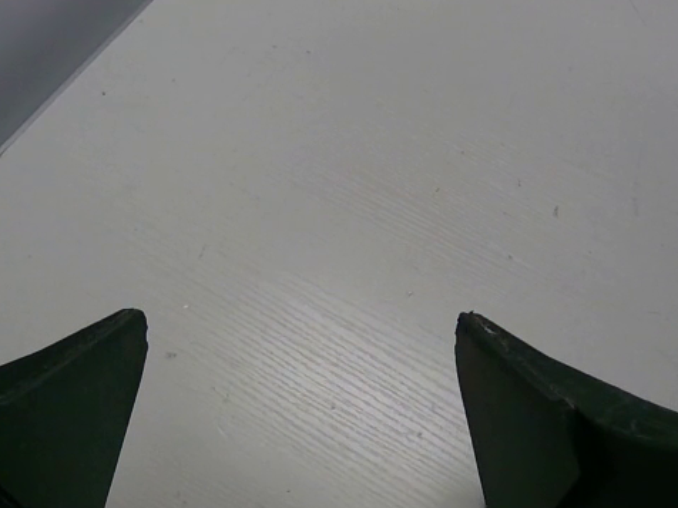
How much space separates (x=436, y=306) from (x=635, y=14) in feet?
1.119

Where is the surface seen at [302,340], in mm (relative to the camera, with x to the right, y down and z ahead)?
(-21, 49, 317)

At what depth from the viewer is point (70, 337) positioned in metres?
0.118

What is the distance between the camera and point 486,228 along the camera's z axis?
1.215 ft

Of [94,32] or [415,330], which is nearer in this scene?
[415,330]

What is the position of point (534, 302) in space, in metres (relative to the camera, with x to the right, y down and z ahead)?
(0.123, 0.031, 0.355)

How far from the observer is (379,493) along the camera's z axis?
292 mm

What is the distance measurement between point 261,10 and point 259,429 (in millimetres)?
298

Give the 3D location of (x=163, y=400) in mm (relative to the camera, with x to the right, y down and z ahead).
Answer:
(-93, 77, 290)

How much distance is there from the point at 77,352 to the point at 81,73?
12.26 inches

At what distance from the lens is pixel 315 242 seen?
0.343 m

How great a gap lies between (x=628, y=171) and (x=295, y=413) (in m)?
0.299

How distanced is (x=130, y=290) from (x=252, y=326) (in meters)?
0.072

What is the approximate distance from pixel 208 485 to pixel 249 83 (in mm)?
258

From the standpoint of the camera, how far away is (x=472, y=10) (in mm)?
453

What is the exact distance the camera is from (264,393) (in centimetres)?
30.1

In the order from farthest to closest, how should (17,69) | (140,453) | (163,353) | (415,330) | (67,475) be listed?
(17,69) → (415,330) → (163,353) → (140,453) → (67,475)

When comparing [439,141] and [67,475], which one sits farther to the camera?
[439,141]

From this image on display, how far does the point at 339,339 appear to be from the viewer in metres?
0.322

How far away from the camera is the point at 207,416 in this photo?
291 millimetres

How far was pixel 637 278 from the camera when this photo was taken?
37.7 centimetres

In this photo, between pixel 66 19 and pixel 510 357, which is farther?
pixel 66 19

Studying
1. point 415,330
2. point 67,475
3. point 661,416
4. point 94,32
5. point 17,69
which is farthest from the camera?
point 94,32
